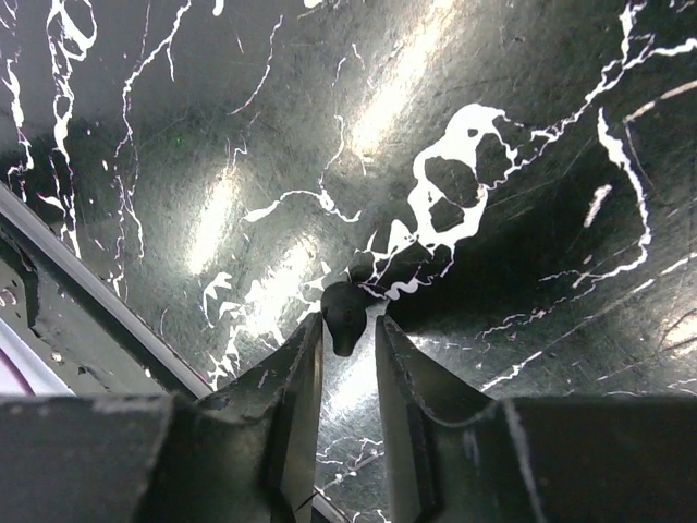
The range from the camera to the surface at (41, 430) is 3 cm.
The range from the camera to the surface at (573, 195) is 10 cm.
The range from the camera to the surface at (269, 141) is 14 cm.
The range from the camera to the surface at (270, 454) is 6 cm.
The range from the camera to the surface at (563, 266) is 11 cm.
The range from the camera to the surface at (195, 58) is 14 cm.
